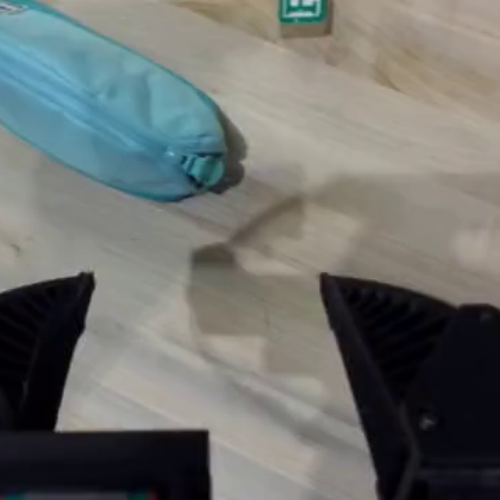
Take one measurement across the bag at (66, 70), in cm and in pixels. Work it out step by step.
True size ≈ 8.4 cm
Edges: (29, 142), (88, 28)
Apparent size = √((88 - 29)² + (142 - 28)²) = 128 px
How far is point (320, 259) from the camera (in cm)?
35.8
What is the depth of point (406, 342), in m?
0.14
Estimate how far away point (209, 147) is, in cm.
30.0
